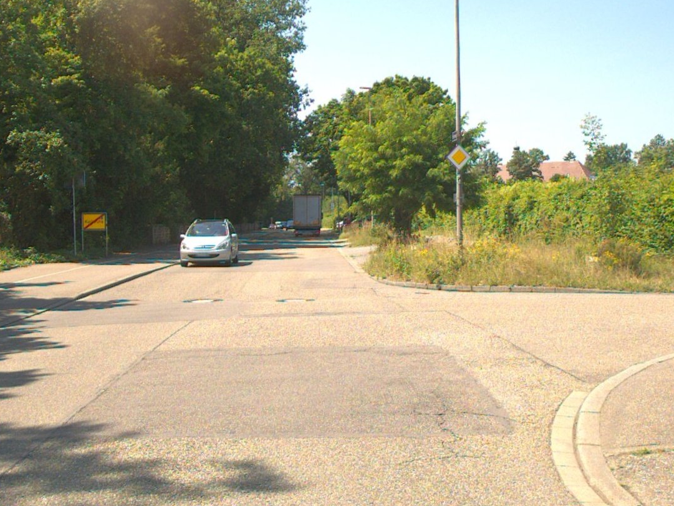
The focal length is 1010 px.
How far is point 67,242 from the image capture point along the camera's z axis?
45.1 m

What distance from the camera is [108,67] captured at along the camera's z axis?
41501mm

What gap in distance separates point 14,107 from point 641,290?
26.2 m

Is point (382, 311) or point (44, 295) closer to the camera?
point (382, 311)

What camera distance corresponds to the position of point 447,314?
15.4 meters

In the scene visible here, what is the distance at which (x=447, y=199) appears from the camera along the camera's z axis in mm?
41670

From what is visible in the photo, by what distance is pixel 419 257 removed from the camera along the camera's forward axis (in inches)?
989

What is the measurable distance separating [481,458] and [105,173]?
37853 mm

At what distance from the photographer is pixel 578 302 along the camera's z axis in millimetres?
16714

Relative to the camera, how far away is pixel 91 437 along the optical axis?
23.4 feet

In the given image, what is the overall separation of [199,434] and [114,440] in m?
0.60

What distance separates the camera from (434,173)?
4067 centimetres

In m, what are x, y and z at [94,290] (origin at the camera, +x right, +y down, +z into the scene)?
(-5.62, 0.83, 23.31)

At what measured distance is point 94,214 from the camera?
46.3 metres

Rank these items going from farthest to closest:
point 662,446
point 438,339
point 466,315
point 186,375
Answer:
1. point 466,315
2. point 438,339
3. point 186,375
4. point 662,446

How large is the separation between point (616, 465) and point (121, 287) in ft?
65.9

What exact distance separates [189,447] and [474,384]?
2.97 meters

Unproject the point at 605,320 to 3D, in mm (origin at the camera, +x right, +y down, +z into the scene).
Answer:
(3605, 862, 13611)

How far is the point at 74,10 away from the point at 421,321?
31.2m

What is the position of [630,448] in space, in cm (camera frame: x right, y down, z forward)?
(191, 121, 661)

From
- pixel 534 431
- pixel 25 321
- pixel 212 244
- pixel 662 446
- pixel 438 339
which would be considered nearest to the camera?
pixel 662 446

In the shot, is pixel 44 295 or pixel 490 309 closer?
pixel 490 309

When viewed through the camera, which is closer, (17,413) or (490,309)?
(17,413)
